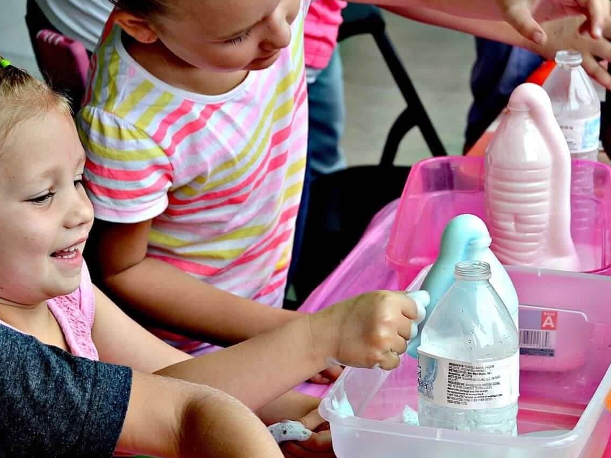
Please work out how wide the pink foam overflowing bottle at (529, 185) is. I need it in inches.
4
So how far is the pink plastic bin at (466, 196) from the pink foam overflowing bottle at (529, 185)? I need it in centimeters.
19
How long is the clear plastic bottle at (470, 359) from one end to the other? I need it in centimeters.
16
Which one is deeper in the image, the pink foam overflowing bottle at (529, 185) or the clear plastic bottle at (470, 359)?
pink foam overflowing bottle
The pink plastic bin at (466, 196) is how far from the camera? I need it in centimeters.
209
